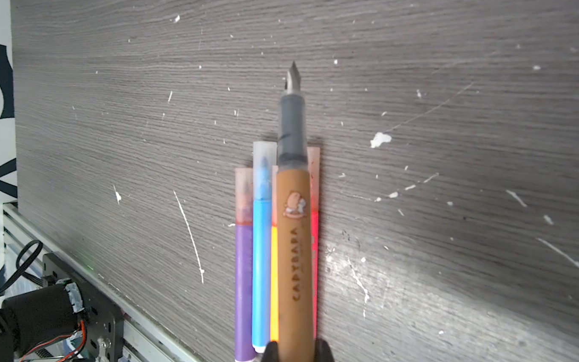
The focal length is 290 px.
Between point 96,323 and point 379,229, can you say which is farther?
point 96,323

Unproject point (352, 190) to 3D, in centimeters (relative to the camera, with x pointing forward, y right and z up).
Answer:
(16.1, 3.6, -0.5)

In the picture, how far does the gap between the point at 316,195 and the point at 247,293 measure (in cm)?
8.1

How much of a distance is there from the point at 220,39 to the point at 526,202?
20.8 centimetres

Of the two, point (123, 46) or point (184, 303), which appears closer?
point (184, 303)

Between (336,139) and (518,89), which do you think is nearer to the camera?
(518,89)

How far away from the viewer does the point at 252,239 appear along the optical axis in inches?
7.53

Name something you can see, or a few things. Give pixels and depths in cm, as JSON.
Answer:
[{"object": "brown pen", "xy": [295, 243], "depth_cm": 7.9}]

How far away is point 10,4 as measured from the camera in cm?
47.4

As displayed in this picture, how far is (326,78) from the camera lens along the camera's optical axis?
6.60 inches

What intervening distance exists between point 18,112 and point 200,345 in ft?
1.613

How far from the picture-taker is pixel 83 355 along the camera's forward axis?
0.354m

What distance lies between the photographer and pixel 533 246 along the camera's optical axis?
0.380 ft

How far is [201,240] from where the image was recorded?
9.44 inches

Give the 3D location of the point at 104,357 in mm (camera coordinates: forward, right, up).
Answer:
(325, -207, -186)

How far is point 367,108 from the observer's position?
15.4 cm

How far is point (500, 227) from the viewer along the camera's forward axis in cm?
12.2

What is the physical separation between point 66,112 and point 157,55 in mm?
203
